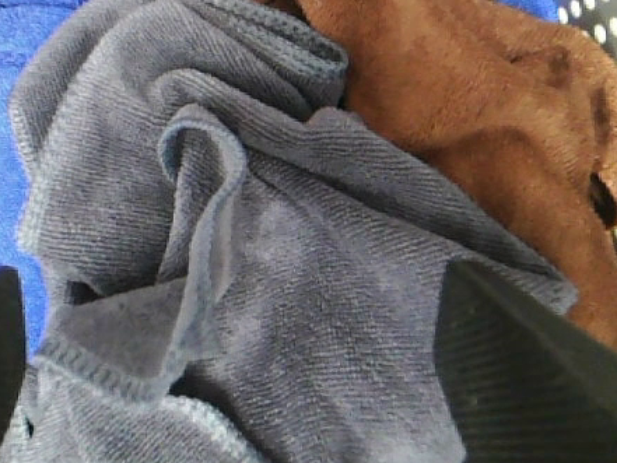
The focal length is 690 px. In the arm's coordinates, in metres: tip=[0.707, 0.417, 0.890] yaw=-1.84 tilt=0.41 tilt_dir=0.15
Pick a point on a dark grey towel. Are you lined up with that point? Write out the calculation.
Dark grey towel: pixel (245, 252)
Spot straight below the gripper: (269, 246)
Gap right in the picture ≈ -0.006 m
Gap up in the picture ≈ -0.002 m
Picture right, in the arm's axes = (cos(yaw), sin(yaw)) = (cos(-1.84), sin(-1.84)) = (-0.266, -0.964)
Picture up, in the arm's axes = (-sin(yaw), cos(yaw)) = (0.964, -0.266)
Move = gap right × picture right + gap up × picture up = -0.006 × (-0.266, -0.964) + (-0.002) × (0.964, -0.266) = (0.000, 0.006) m
Target = tip + move = (0.707, 0.417) + (0.000, 0.006) = (0.707, 0.423) m
Distance to move = √(0.000² + 0.006²) = 0.006 m
Lined up (within 0.02 m)? 0.006 < 0.02, so yes
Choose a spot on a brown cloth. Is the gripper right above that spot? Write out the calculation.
Brown cloth: pixel (500, 95)
Spot straight below the gripper: (269, 246)
Gap right in the picture ≈ 0.061 m
Gap up in the picture ≈ 0.043 m
Picture right, in the arm's axes = (cos(yaw), sin(yaw)) = (cos(-1.84), sin(-1.84)) = (-0.266, -0.964)
Picture up, in the arm's axes = (-sin(yaw), cos(yaw)) = (0.964, -0.266)
Move = gap right × picture right + gap up × picture up = 0.061 × (-0.266, -0.964) + 0.043 × (0.964, -0.266) = (0.025, -0.070) m
Target = tip + move = (0.707, 0.417) + (0.025, -0.070) = (0.732, 0.347) m
Distance to move = √(0.025² + (-0.070)²) = 0.074 m
Lined up (within 0.02 m)? 0.074 ≥ 0.02, so no
